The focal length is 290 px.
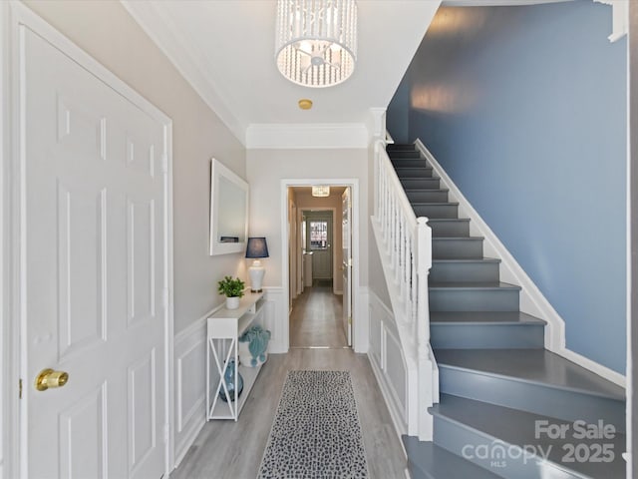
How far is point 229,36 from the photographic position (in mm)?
1745

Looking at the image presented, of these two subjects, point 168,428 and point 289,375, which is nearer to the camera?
point 168,428

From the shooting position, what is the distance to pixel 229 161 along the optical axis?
2793 millimetres

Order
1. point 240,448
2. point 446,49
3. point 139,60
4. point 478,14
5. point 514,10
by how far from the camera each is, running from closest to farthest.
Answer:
point 139,60 < point 240,448 < point 514,10 < point 478,14 < point 446,49

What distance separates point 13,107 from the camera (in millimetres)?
828

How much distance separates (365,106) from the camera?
8.89 ft

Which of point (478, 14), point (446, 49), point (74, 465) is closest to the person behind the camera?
point (74, 465)

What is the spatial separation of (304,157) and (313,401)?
2502 millimetres

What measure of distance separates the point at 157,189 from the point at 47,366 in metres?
0.93

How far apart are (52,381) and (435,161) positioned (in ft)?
12.7

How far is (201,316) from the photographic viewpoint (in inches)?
82.6

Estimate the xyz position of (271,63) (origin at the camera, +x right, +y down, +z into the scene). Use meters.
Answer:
(-0.34, -1.25, 2.02)

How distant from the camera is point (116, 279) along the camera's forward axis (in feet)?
4.13

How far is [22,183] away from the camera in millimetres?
854

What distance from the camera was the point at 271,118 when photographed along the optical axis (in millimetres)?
3023

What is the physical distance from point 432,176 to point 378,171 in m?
1.21

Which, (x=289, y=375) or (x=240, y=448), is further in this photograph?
(x=289, y=375)

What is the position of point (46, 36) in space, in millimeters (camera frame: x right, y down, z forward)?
(-884, -658, 925)

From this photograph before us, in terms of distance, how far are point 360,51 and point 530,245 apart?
72.5 inches

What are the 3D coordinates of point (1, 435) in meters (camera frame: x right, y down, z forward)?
(-0.88, 0.54, 0.79)

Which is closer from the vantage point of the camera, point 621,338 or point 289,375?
point 621,338

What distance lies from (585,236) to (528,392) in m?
0.96

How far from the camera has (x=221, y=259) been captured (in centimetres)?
253
